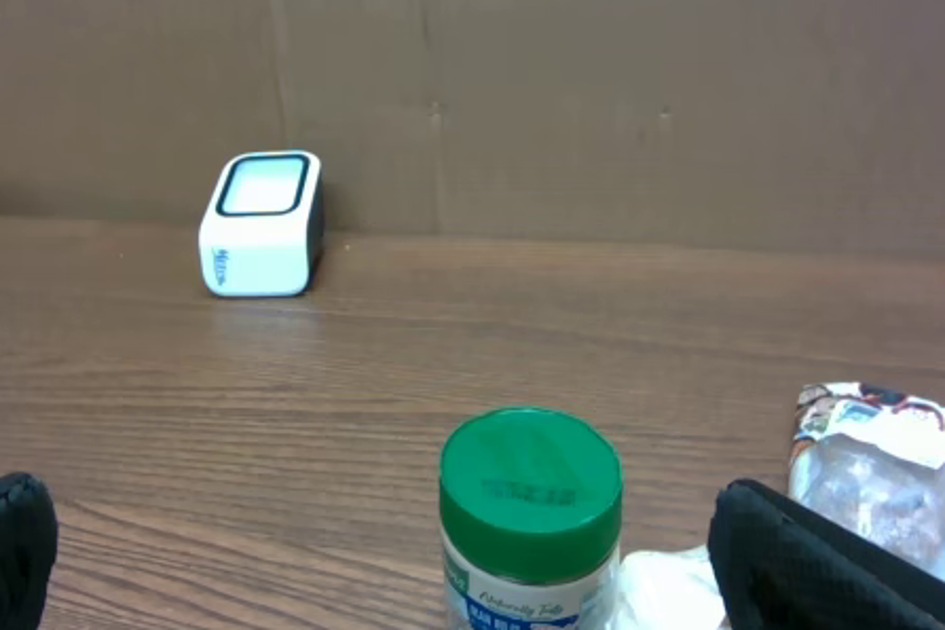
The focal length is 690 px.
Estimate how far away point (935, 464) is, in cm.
29.5
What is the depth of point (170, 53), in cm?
66.9
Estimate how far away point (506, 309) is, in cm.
51.4
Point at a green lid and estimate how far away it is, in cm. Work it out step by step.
Pixel: (531, 474)
Edges: (440, 496), (620, 496)
Apparent size = 620 - 440 = 180 px
Physical size: about 6.0 cm
Distance = focal length * physical size / apparent size = 690 * 6.0 / 180 = 23.0 cm
